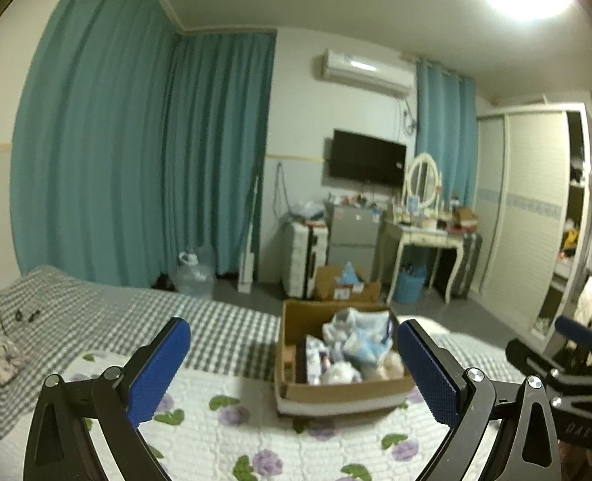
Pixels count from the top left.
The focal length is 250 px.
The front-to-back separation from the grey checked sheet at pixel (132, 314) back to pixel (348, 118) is 1.55 m.
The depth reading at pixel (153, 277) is 1.82 m.
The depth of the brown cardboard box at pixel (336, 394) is 0.28 m.
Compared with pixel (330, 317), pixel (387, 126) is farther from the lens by 1.61 m.
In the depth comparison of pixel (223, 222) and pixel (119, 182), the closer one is pixel (119, 182).
